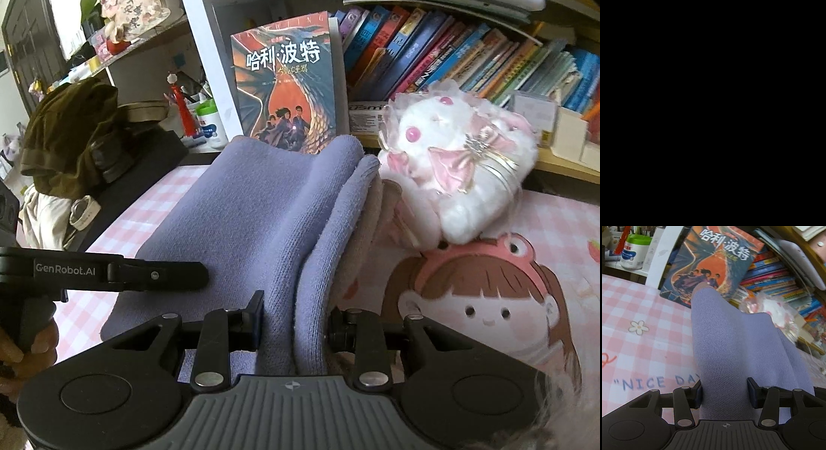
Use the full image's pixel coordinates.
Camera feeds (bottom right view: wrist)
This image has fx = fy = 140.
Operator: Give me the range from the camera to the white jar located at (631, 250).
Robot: 30.5 cm
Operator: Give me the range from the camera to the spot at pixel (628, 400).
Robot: 14.9 cm
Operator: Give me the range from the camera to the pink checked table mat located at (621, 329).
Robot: 21.6 cm
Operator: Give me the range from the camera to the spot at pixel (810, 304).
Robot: 51.9 cm
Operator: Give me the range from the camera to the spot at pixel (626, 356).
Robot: 19.0 cm
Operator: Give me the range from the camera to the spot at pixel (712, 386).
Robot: 11.9 cm
